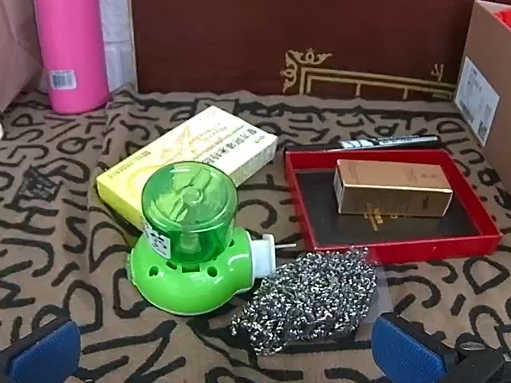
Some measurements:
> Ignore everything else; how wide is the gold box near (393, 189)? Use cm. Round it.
4 cm
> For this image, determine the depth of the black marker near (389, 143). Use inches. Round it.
14 in
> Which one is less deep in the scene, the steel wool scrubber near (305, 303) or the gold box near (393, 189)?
the steel wool scrubber
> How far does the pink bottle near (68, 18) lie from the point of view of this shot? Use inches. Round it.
16 in
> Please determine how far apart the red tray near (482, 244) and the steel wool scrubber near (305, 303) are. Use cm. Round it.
14 cm
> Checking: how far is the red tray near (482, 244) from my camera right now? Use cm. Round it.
28 cm
